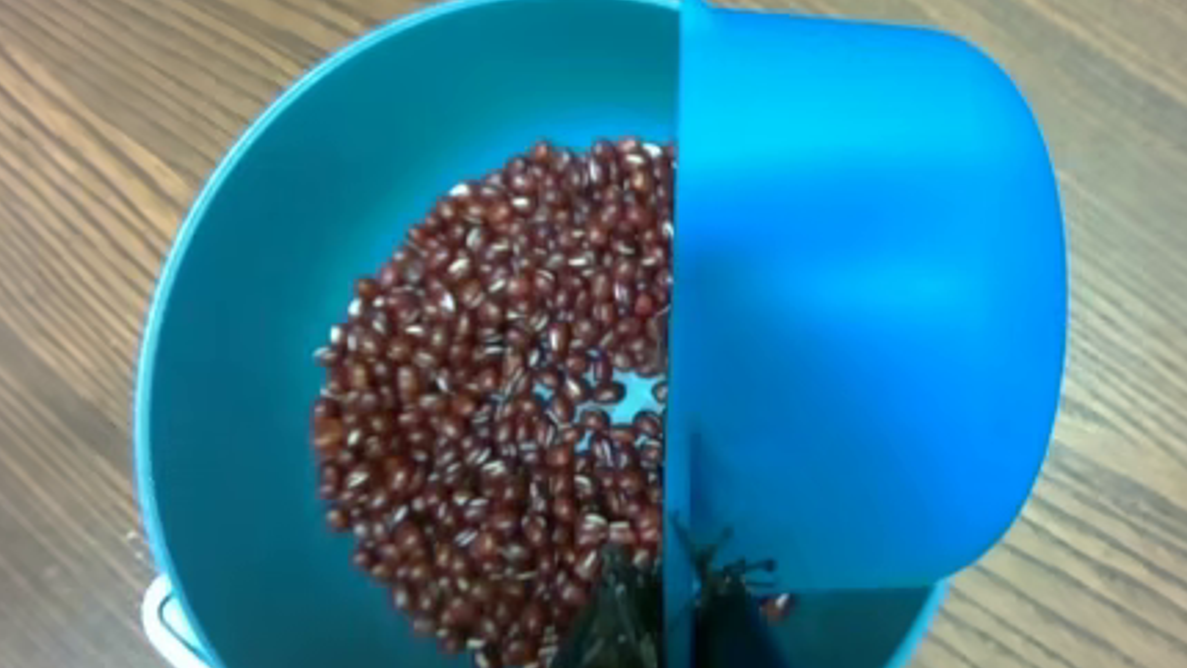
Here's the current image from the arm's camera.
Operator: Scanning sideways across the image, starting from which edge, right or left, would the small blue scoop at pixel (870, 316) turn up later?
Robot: left
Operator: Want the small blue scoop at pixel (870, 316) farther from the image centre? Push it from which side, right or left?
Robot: left
